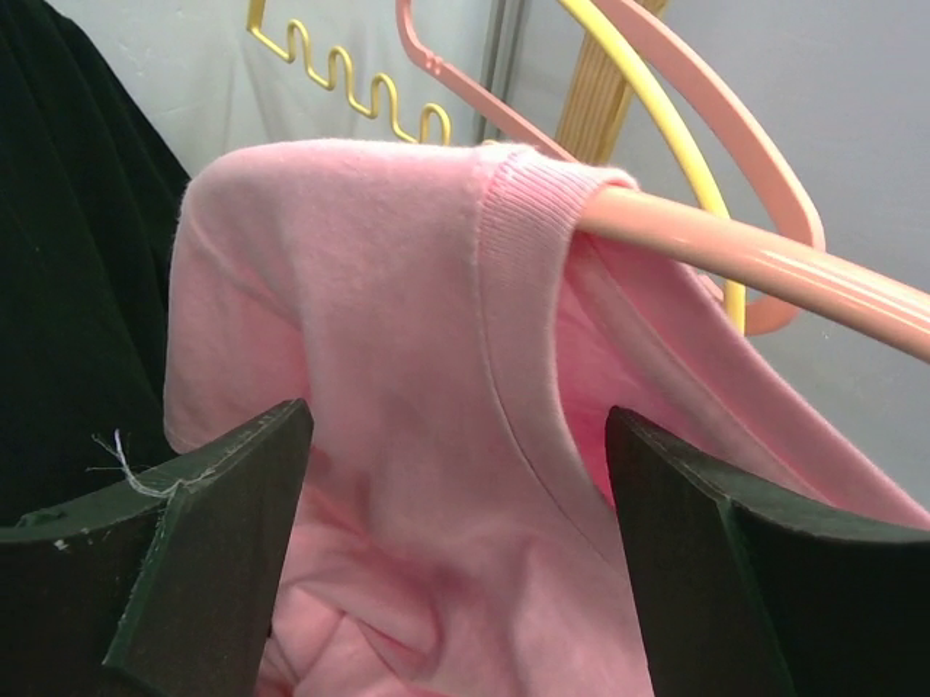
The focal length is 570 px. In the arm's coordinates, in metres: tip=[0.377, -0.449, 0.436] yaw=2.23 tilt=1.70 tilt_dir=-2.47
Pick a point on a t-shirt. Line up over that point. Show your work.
T-shirt: pixel (414, 289)
Going straight down, the gripper lands at: (456, 416)
Error right in the picture ~ -0.015 m
Error up in the picture ~ 0.002 m
Picture right, in the arm's axes = (cos(yaw), sin(yaw)) = (cos(2.23), sin(2.23)) = (-0.612, 0.790)
Picture up, in the arm's axes = (-sin(yaw), cos(yaw)) = (-0.790, -0.612)
Move = error right * picture right + error up * picture up = -0.015 * (-0.612, 0.790) + 0.002 * (-0.790, -0.612) = (0.008, -0.013) m
New position = tip + move = (0.377, -0.449) + (0.008, -0.013) = (0.385, -0.462) m
Distance to move = sqrt(0.008**2 + (-0.013)**2) = 0.015 m
Already lined up (within 0.02 m)? 0.015 < 0.02, so yes
